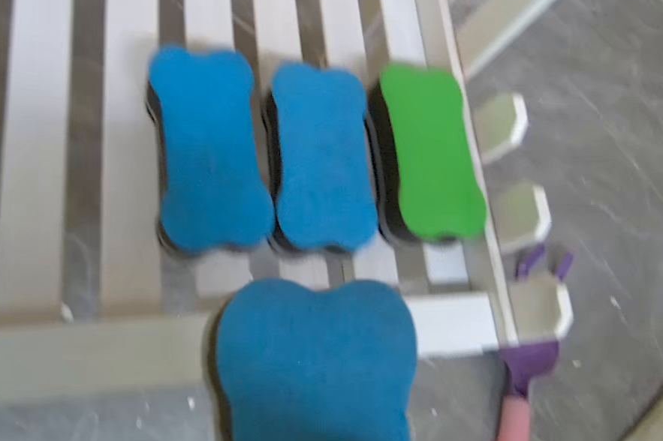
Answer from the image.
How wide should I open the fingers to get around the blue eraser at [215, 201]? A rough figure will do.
Roughly 32mm

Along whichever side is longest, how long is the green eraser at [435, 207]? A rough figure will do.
Roughly 71mm

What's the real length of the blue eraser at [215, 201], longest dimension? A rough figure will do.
Roughly 68mm

